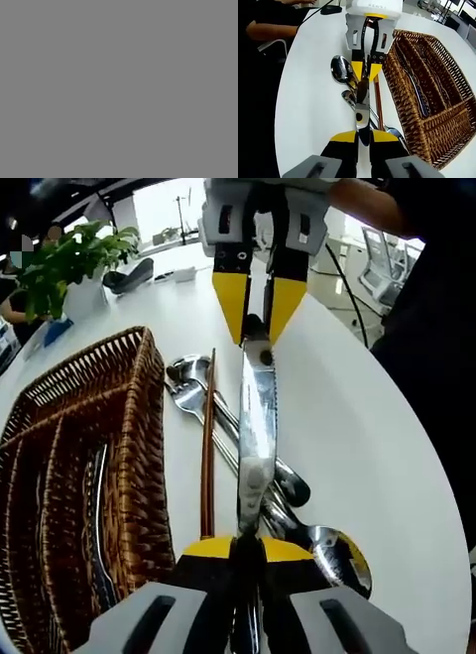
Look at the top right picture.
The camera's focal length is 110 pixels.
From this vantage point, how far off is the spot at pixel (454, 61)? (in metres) 0.246 metres
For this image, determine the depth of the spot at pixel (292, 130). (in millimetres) 162 millimetres
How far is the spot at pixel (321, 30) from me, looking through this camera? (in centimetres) 32.4 centimetres
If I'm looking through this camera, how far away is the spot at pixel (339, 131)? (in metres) 0.174 metres
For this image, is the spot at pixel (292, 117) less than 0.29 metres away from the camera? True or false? true
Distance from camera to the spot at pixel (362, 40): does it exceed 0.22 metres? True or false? false
